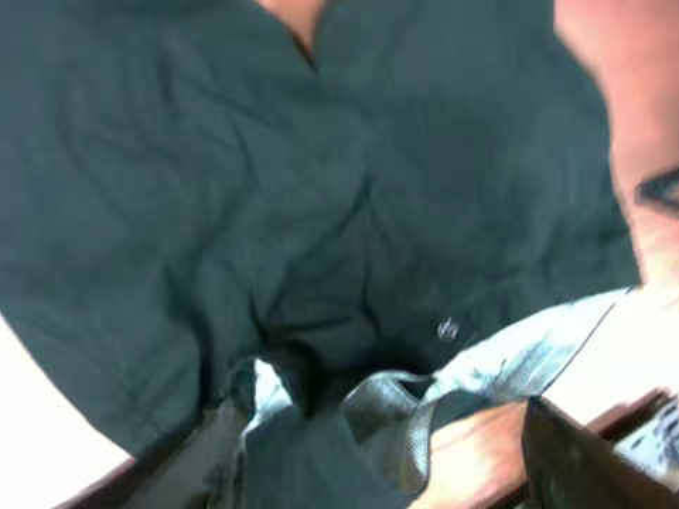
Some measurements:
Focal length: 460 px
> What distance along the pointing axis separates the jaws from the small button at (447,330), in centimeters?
25.3 cm
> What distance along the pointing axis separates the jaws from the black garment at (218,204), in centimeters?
23.6 cm
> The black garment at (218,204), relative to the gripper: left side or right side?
left
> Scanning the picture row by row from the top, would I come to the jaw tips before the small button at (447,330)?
no
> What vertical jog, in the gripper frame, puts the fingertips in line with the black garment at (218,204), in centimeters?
down: 3.8 cm
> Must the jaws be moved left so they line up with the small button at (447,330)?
no
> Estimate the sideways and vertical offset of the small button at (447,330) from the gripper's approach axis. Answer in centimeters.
right: 5.4 cm / down: 15.7 cm
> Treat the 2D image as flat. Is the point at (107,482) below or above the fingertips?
below
